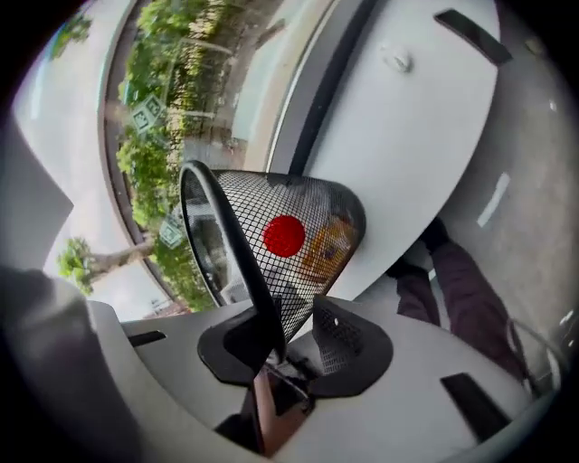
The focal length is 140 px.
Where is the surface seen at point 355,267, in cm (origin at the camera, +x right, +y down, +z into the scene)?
(14.0, 8.2, 28.2)

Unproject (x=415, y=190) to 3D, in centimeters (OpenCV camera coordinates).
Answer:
(19.8, -6.5, 17.1)

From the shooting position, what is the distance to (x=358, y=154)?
21.8 centimetres

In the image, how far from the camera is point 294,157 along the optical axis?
0.873ft

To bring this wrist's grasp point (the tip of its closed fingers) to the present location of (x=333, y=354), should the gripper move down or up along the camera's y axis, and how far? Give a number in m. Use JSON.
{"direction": "down", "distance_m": 0.030}

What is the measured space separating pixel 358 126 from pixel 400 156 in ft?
0.31

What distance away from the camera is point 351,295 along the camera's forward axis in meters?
0.31

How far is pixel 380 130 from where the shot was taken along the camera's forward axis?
0.18 metres

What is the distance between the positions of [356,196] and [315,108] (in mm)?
192

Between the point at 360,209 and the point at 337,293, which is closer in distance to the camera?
the point at 360,209

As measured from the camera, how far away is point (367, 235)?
247 millimetres

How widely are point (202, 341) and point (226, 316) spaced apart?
0.02m

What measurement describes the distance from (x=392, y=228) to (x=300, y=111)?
28.2 cm

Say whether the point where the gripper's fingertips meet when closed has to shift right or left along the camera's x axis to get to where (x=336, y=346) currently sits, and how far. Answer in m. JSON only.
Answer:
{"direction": "right", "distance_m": 0.034}

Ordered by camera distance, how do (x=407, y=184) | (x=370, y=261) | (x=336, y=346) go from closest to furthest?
(x=336, y=346), (x=407, y=184), (x=370, y=261)

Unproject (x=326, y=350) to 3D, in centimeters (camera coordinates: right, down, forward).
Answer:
(2.4, 8.5, 7.7)

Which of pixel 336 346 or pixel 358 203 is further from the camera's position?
pixel 358 203

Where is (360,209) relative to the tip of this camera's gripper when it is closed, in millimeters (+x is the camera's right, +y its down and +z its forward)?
(126, -90, 118)

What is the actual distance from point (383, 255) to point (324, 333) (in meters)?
0.22

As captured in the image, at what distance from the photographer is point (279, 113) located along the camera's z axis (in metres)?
0.25

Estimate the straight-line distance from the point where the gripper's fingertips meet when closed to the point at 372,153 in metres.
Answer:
0.26

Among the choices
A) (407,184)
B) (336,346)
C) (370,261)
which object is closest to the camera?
(336,346)

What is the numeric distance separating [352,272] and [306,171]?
0.847ft

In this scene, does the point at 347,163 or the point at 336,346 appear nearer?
the point at 336,346

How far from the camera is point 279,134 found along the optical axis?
267 mm

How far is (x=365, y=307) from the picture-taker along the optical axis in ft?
0.23

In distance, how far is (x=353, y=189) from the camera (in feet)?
0.80
